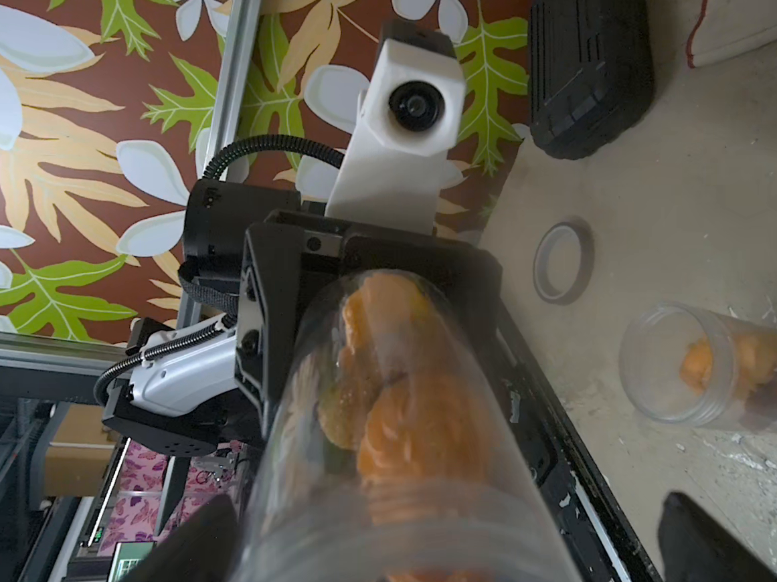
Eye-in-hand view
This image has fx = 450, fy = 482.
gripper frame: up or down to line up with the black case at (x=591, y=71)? up
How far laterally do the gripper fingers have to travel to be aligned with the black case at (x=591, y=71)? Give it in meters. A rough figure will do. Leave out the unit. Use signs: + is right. 0.14
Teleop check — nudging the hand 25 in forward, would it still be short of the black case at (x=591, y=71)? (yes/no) No.
